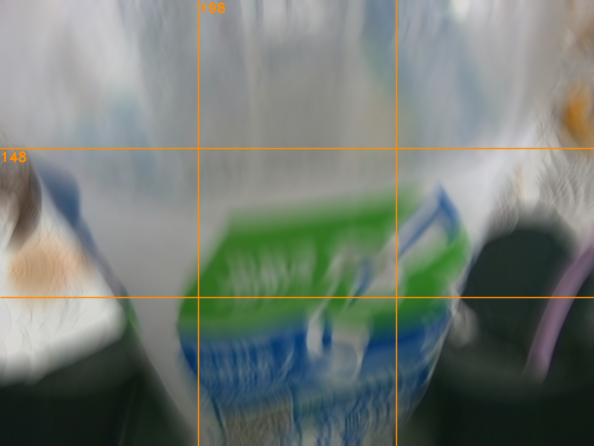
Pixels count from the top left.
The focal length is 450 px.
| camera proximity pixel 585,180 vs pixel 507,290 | Pixel 507,290 |
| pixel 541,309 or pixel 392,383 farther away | Pixel 541,309 |
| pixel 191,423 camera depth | 7.6 centimetres |
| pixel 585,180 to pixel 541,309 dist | 37.2 centimetres |
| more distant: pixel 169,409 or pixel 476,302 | Pixel 476,302 |
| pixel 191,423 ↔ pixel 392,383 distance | 3.5 centimetres |
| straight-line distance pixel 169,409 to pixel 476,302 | 15.8 centimetres |
